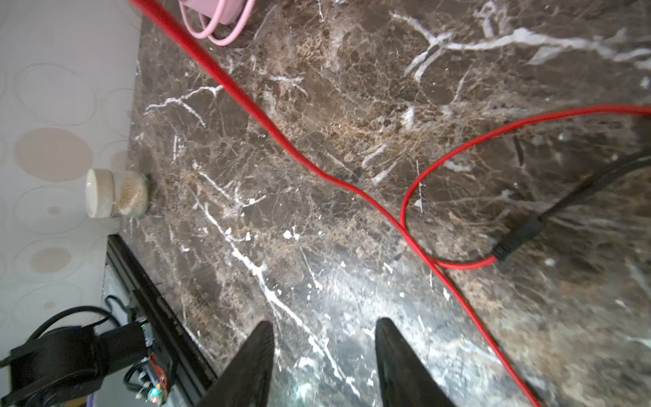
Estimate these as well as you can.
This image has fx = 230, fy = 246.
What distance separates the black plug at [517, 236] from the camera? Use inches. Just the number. 5.0
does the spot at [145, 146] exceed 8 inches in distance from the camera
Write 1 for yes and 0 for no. 1
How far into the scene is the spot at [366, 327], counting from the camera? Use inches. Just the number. 7.2
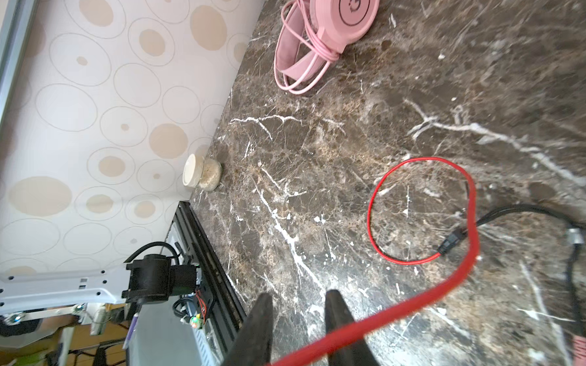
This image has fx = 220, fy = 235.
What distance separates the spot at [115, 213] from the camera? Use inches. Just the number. 27.1
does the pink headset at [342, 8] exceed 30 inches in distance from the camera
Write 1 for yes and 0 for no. 0
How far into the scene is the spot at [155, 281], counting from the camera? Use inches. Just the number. 18.4
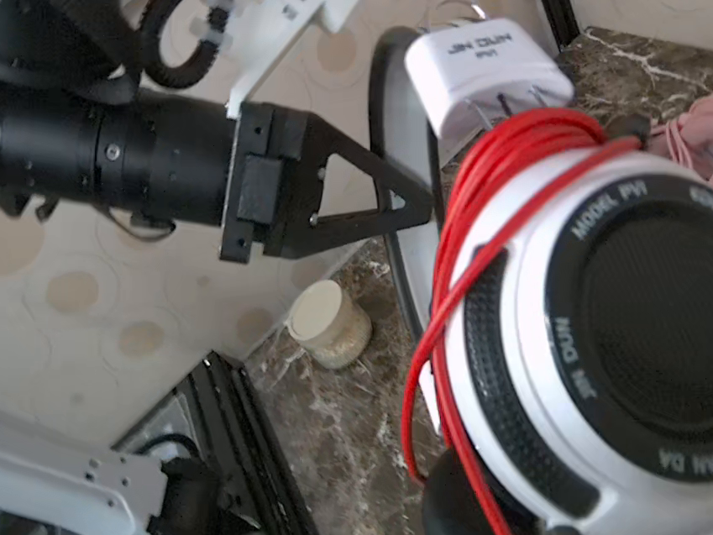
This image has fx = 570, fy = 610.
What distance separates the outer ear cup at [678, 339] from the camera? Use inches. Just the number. 4.8
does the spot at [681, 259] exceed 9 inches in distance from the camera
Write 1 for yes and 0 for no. 0
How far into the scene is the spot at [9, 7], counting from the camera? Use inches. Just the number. 8.1
